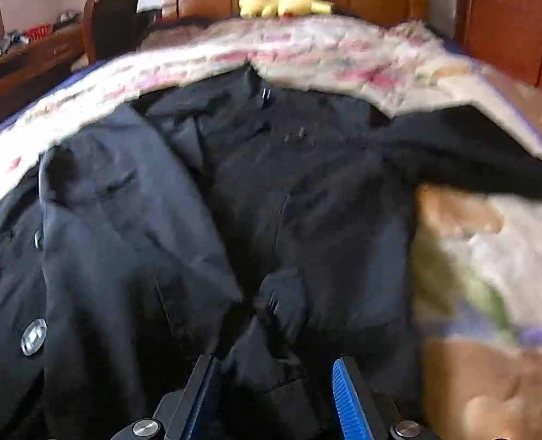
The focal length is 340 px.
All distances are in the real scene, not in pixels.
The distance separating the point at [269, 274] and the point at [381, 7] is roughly 176 cm.
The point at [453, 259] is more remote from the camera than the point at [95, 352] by 8 cm.
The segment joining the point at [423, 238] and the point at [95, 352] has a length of 26 cm.
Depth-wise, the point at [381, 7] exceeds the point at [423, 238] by 118 cm.
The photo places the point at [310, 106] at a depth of 47 cm.
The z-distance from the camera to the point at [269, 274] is 23 cm.
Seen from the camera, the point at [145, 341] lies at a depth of 18 cm.
